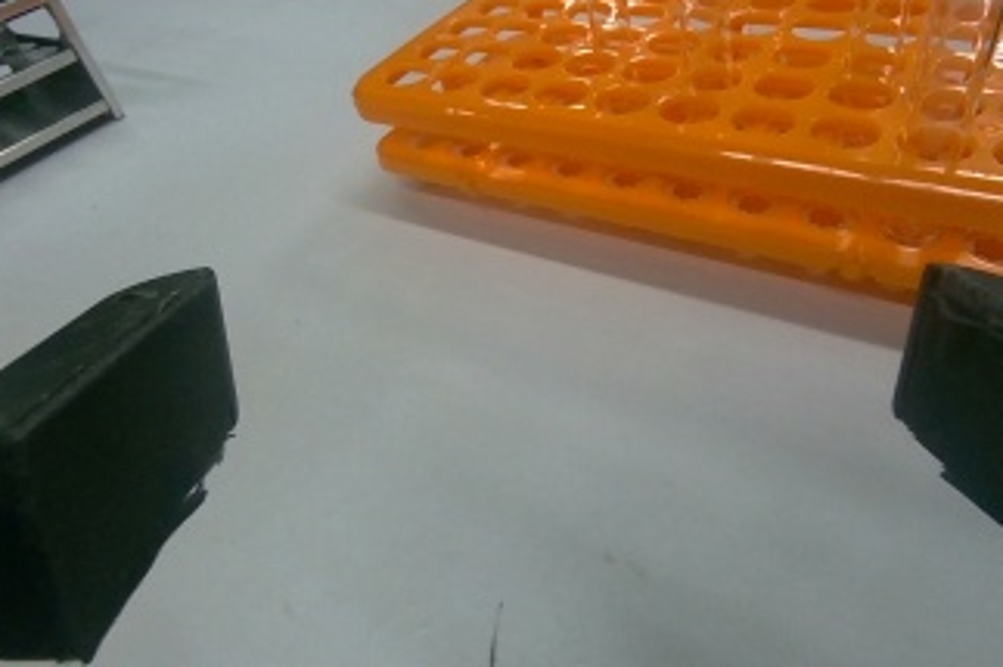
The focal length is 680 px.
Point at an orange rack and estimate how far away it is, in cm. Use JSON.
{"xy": [718, 134], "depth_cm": 19.6}
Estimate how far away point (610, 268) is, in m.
0.231
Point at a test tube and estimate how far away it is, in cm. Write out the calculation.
Pixel: (967, 66)
Opposite edges: (926, 29), (992, 47)
Apparent size = sqrt((992 - 926)^2 + (47 - 29)^2) = 68 px
Physical size: about 1.9 cm
Depth = focal length * physical size / apparent size = 680 * 1.9 / 68 = 19.0 cm
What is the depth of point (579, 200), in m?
0.233
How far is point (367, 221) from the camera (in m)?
0.275
